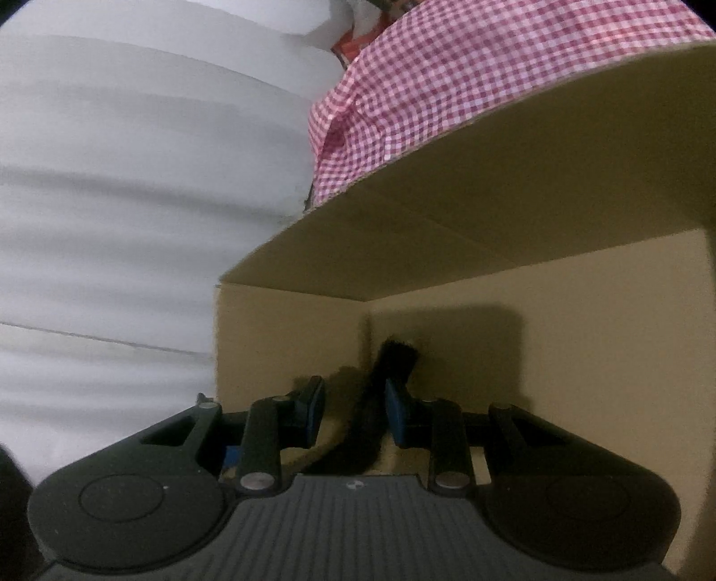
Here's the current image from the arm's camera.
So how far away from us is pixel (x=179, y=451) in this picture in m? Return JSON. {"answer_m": 0.06}
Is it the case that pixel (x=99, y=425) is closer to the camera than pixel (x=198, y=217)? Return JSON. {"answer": true}
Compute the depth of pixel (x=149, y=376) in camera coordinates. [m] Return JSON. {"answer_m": 0.89}
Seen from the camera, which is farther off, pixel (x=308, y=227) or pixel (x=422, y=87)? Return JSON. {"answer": "pixel (x=422, y=87)"}
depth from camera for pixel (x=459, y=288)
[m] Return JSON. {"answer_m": 0.20}
